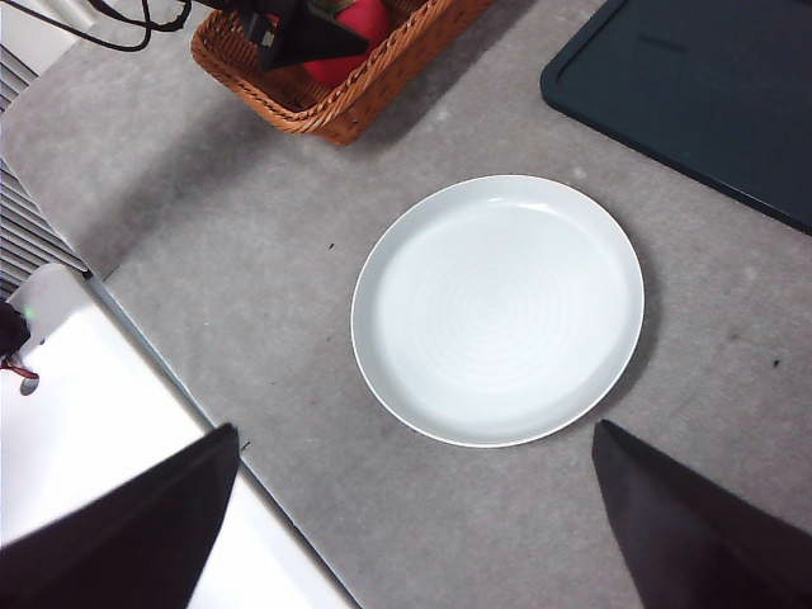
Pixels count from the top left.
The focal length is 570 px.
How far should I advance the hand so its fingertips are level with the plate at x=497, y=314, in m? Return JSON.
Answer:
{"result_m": 0.240}
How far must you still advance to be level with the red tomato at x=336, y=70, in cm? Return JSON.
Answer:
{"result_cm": 39.8}
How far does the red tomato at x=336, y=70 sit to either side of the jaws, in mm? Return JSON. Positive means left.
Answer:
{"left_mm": 64}
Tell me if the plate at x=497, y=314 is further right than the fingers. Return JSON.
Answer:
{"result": true}
